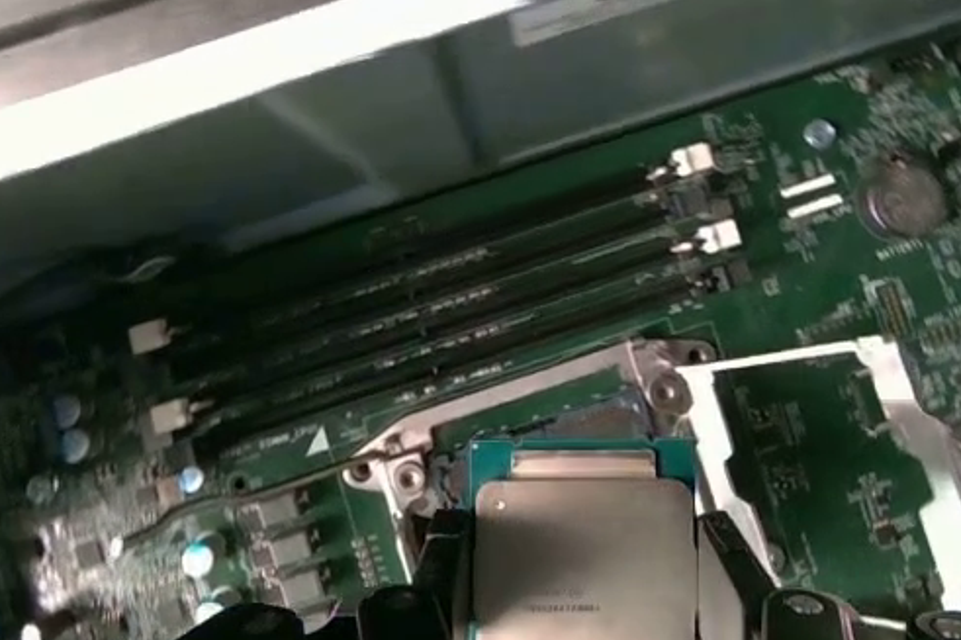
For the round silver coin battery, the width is 24 millimeters.
